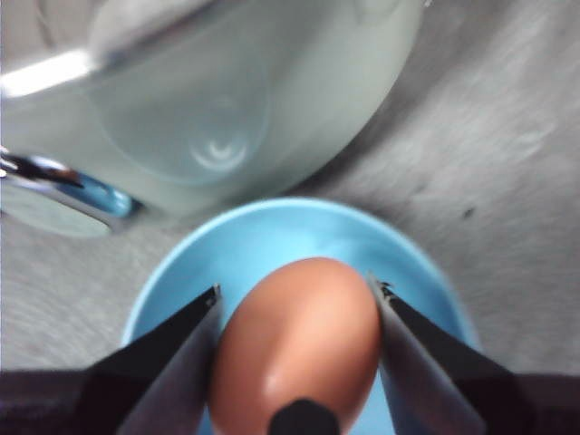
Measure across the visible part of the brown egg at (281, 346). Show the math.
True size ≈ 4.1 cm
Opposite edges: (218, 346), (379, 346)
Size in pixels = 379 − 218 = 161 px
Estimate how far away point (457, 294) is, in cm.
18.7
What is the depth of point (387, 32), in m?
0.136
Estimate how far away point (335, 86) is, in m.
0.134
